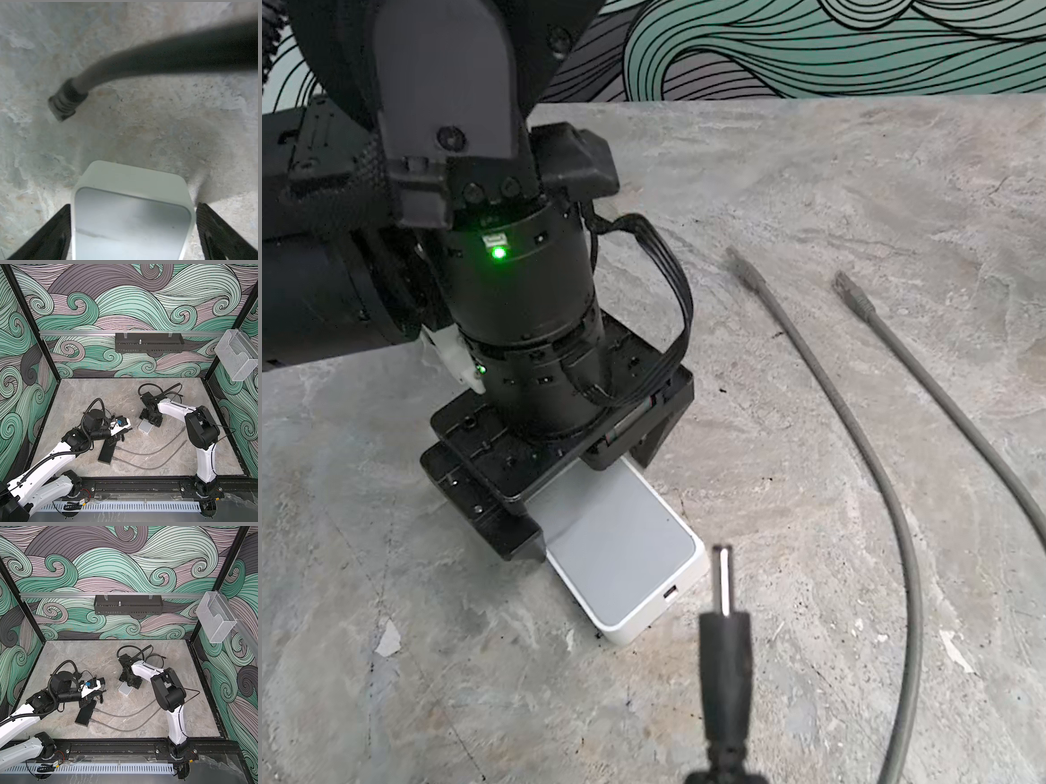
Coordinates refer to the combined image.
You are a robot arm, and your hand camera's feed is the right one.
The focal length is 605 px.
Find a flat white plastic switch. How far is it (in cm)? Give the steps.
Position in the image: (618, 543)
Edge pixels: (564, 583), (662, 499)
Span in pixels = sqrt((662 - 564)**2 + (583 - 499)**2) = 129 px
Actual span ~ 6.6 cm
Depth = focal length * actual span / span in pixels = 605 * 6.6 / 129 = 31.0 cm
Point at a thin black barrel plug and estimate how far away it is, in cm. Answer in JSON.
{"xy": [727, 661], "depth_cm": 8.9}
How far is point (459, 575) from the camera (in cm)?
37.2
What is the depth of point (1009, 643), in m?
0.300
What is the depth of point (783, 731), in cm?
29.6
